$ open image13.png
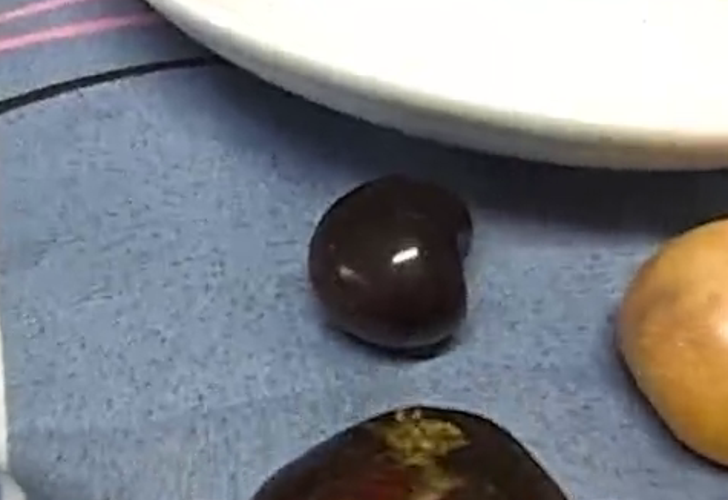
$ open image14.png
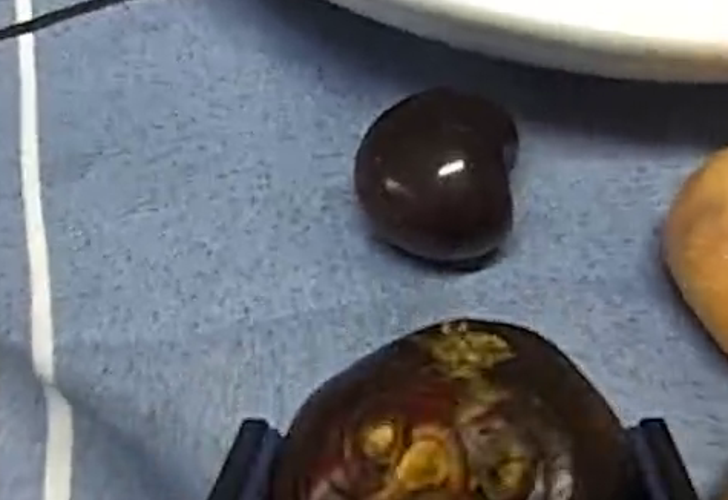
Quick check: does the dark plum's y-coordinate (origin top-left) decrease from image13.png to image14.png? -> yes
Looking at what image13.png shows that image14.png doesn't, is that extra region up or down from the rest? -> up
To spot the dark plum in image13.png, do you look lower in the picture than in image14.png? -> yes
